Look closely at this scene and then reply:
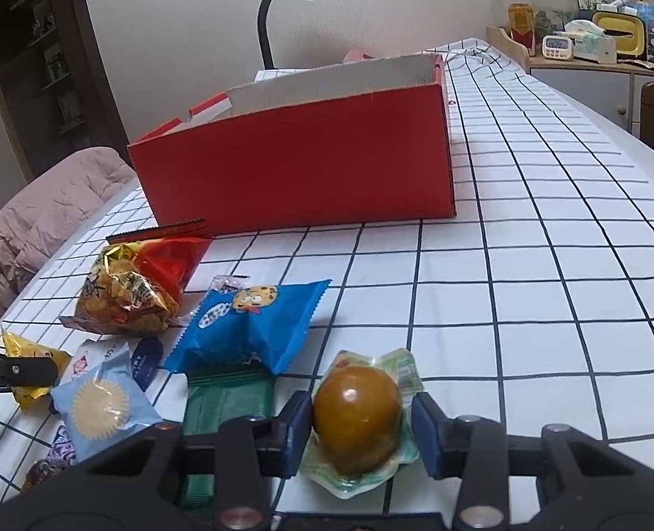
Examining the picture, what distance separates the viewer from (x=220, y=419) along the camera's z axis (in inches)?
7.34

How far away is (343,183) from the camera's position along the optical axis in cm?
31.5

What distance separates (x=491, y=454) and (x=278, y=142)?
0.275 m

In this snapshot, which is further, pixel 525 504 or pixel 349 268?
pixel 349 268

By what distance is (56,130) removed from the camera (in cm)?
292.4

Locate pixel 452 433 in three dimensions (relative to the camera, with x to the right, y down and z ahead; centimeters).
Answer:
(3.1, 4.2, 9.4)

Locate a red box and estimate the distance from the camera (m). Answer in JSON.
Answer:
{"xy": [305, 162], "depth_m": 0.310}

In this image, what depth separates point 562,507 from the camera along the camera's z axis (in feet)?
0.160

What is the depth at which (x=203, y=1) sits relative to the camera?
3.484 feet

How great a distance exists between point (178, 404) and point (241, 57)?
1218mm

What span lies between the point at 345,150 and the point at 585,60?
3.018ft

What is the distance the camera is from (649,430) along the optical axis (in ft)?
0.420

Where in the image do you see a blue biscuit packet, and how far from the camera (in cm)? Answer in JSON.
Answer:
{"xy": [250, 327], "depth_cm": 20.2}

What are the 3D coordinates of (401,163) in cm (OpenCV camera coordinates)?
(5.3, -7.5, 29.2)

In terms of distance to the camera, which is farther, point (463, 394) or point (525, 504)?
point (463, 394)

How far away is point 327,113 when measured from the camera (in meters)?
0.278

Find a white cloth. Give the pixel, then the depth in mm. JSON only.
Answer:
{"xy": [564, 272], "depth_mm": 230}

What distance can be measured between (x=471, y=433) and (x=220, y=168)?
30.0 cm

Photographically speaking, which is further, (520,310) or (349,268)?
(349,268)

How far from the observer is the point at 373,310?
9.54 inches
